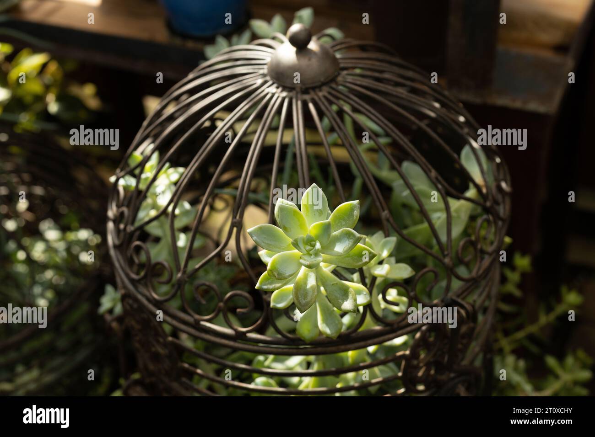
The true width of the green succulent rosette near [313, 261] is 3.3 in.
